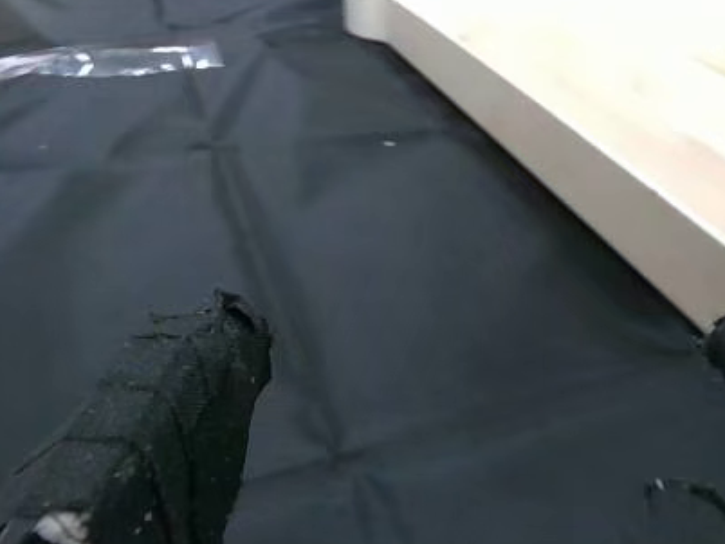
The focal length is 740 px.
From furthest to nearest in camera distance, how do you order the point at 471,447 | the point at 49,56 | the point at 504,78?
the point at 49,56 > the point at 504,78 > the point at 471,447

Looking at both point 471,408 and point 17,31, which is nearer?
point 471,408

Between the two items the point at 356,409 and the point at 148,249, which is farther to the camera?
the point at 148,249

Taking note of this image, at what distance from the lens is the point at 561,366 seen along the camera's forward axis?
236mm

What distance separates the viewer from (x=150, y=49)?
1.586 ft

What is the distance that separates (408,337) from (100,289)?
0.11 metres

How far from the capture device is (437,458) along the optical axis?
0.671 ft

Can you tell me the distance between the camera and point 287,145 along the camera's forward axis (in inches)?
14.57

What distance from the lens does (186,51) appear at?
0.48 metres

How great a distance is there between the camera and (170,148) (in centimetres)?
36.5

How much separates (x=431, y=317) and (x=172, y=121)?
0.21m

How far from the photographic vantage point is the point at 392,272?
0.28 meters

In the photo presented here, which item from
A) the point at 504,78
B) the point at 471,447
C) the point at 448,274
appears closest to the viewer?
the point at 471,447

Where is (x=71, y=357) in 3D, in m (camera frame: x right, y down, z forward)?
(-0.091, 0.027, 0.242)

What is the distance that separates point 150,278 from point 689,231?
196 mm

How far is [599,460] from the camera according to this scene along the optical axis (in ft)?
0.67

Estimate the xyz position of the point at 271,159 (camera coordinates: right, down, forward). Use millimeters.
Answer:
(-43, -54, 356)

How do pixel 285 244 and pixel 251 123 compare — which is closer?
pixel 285 244

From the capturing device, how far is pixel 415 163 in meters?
0.36

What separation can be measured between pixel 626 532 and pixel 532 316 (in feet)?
0.30

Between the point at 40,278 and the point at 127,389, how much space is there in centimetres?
21.9

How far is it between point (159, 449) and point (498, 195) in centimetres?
27.7

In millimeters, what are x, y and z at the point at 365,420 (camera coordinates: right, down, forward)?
(1, 43, 217)
